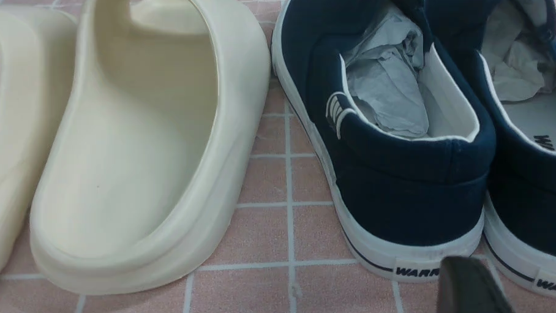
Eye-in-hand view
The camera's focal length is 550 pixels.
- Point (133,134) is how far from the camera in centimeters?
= 32.3
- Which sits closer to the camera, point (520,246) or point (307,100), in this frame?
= point (520,246)
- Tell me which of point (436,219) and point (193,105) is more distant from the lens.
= point (193,105)
